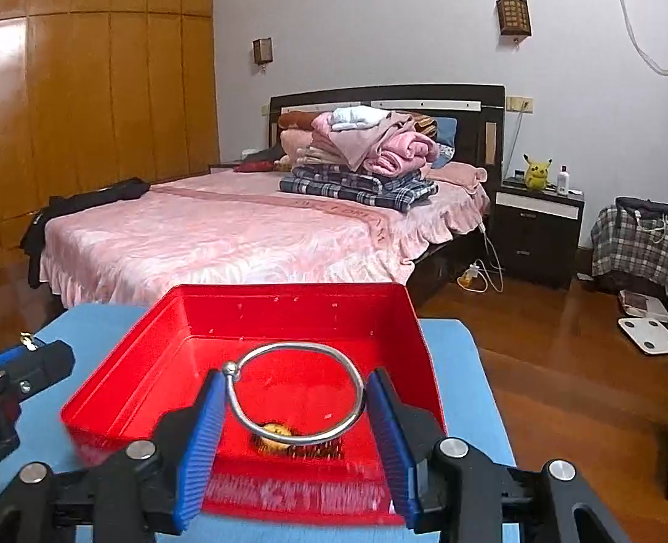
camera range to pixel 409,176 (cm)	141.0
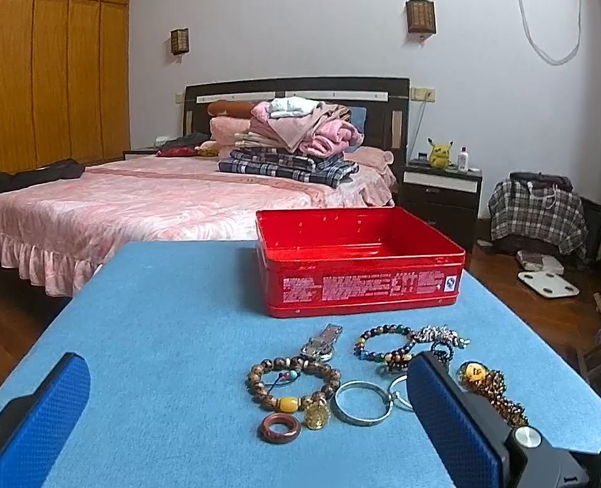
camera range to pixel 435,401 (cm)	9.2
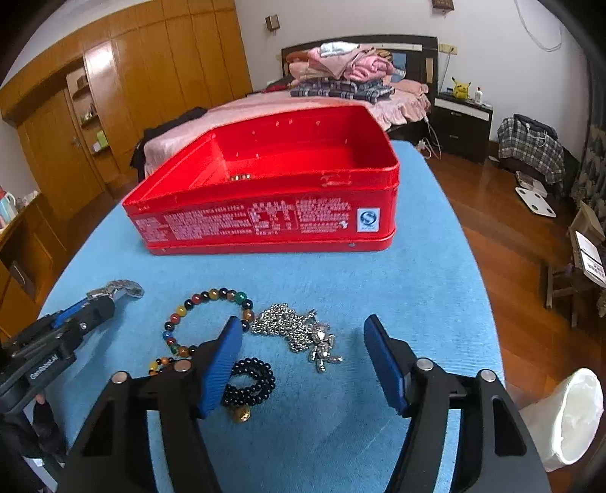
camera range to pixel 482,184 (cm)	112.8
